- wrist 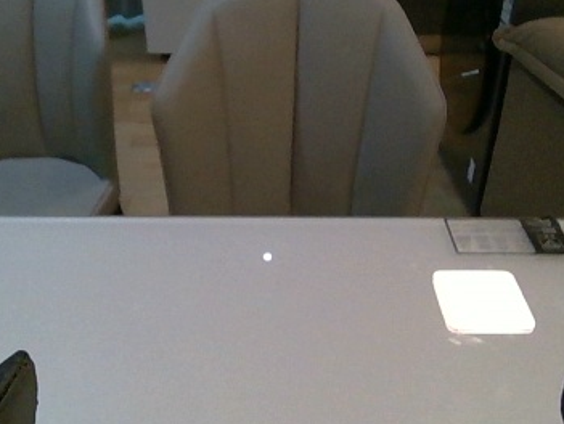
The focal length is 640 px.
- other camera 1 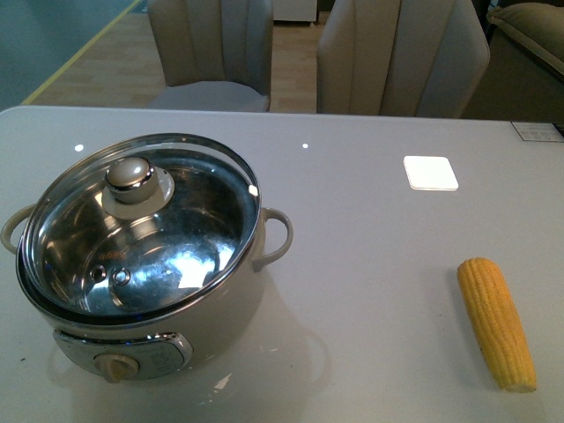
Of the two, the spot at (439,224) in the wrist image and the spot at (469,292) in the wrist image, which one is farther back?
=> the spot at (439,224) in the wrist image
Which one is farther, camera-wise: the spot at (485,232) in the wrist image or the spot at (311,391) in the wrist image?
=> the spot at (485,232) in the wrist image
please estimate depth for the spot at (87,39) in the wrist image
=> 115.6 cm
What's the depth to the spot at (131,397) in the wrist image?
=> 56.0 cm
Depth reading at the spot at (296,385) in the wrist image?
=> 58.0 cm
